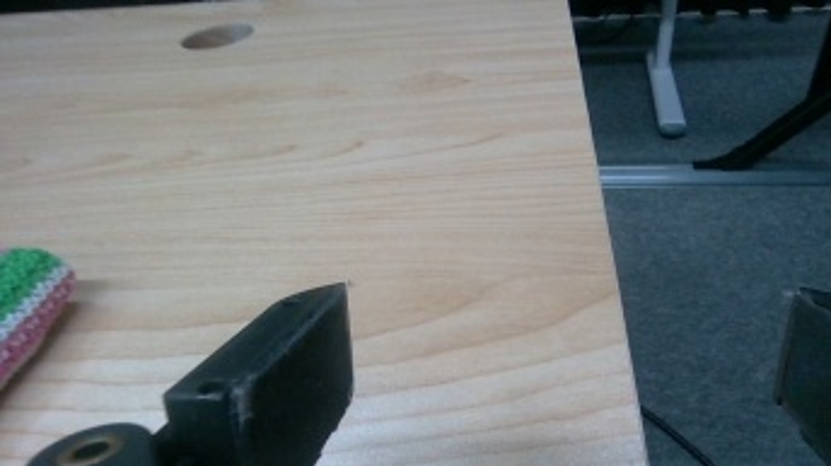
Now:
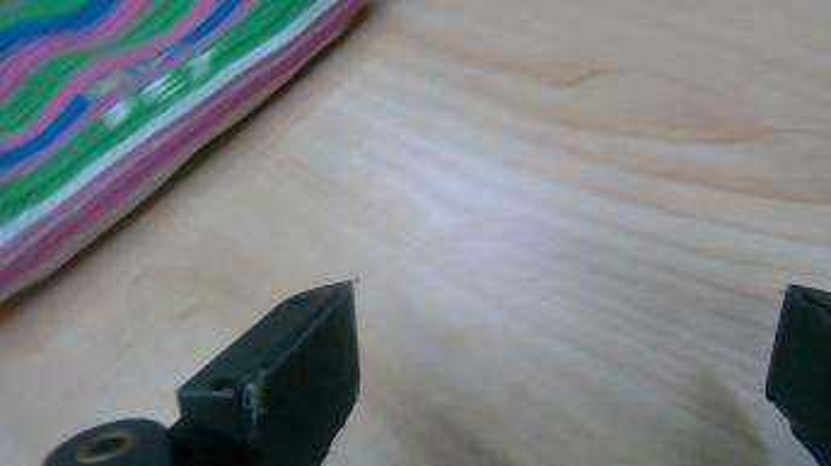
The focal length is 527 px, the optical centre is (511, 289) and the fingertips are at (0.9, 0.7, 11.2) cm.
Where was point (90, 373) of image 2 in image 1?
out of view
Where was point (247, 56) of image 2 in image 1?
out of view
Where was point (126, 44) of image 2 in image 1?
out of view
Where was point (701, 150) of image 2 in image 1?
[447, 321]
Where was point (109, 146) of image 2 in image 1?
out of view
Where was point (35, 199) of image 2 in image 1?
out of view
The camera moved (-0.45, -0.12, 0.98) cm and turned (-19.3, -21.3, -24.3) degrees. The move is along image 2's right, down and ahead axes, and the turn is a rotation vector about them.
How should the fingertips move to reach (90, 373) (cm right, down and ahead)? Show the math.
Same point in image 1: out of view, so can't triangulate
Depth by eye ≈ 13.2 cm
Right of the camera ≈ -10.7 cm
Down from the camera ≈ 2.1 cm
From the fingertips = (right, down, depth) − fingertips = (-10.7, 2.1, 13.2) − (0.9, 0.7, 11.2) = (-11.6, 1.4, 2.0) cm
Between the fingers? no
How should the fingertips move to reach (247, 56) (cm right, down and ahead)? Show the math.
Same point in image 1: out of view, so can't triangulate
Depth by eye ≈ 16.0 cm
Right of the camera = (x − centre x) × depth ÷ focal length = (247 − 511) × 16.0 ÷ 527 = -8.0 cm
Down from the camera = (y − centre y) × depth ÷ focal length = (56 − 289) × 16.0 ÷ 527 = -7.1 cm
From the fingertips = (right, down, depth) − fingertips = (-8.0, -7.1, 16.0) − (0.9, 0.7, 11.2) = (-8.9, -7.8, 4.8) cm
Between the fingers? no
